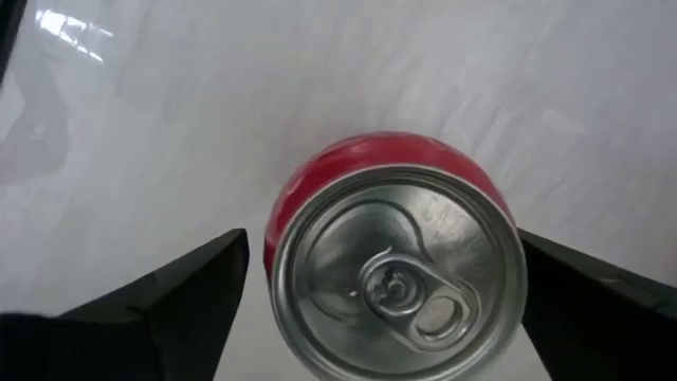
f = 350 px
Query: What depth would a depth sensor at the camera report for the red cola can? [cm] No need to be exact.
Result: About 8 centimeters from the camera.
